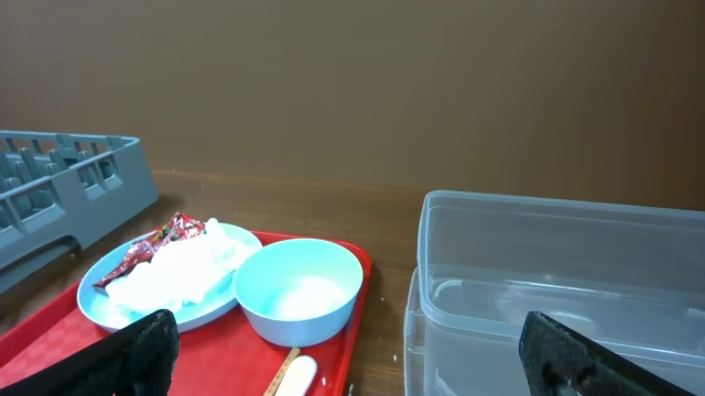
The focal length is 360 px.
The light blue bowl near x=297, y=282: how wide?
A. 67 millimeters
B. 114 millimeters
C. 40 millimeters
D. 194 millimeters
B.
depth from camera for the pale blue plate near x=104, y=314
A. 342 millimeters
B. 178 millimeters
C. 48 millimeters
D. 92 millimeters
A.
